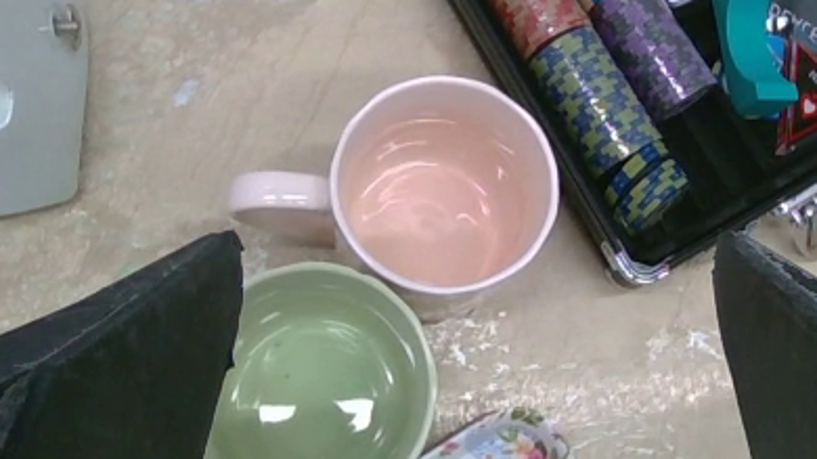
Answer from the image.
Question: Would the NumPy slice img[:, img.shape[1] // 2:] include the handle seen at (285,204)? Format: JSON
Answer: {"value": "no"}

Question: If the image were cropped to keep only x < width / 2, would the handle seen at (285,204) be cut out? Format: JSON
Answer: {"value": "no"}

